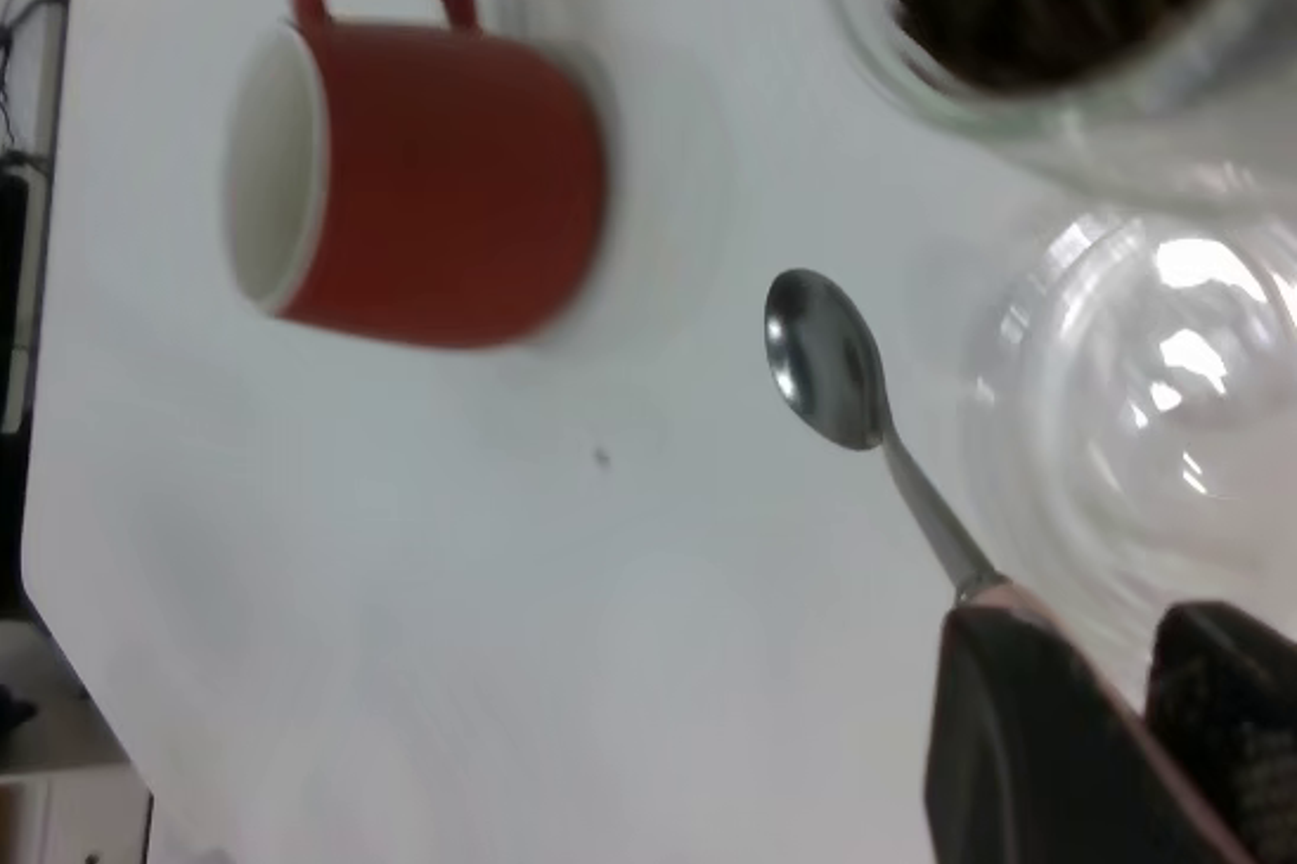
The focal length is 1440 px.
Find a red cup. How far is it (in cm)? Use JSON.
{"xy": [420, 176], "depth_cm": 36.6}
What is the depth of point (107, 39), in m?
0.875
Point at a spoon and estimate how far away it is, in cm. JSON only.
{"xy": [827, 360], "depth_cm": 20.1}
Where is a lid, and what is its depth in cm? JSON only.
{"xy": [1156, 398], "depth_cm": 25.7}
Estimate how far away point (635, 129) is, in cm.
39.6
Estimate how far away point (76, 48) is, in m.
0.939
